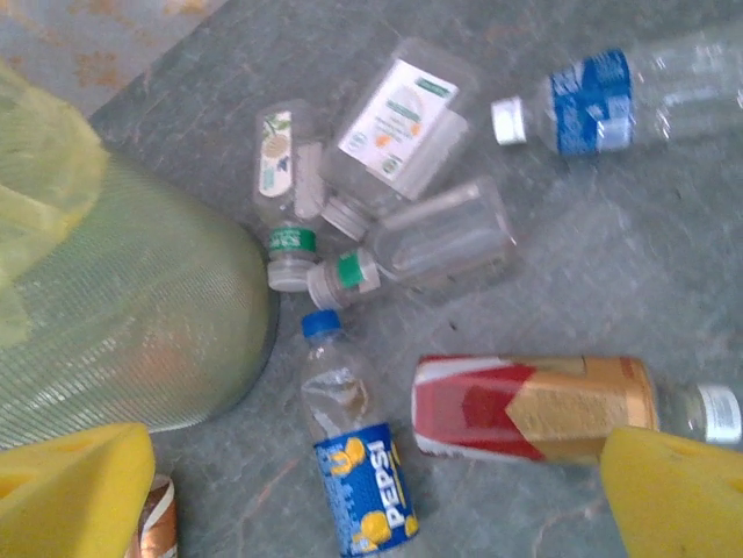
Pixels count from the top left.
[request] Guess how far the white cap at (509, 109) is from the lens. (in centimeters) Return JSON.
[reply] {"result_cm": 33.0}
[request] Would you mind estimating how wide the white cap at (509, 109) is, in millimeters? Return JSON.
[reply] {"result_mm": 21}
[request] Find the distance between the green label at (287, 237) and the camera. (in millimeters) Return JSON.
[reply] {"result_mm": 380}
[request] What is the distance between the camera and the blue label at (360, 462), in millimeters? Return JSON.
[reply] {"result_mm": 307}
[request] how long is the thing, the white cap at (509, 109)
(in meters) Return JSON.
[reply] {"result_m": 0.031}
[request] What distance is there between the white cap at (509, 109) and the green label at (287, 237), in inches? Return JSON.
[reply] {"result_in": 7.9}
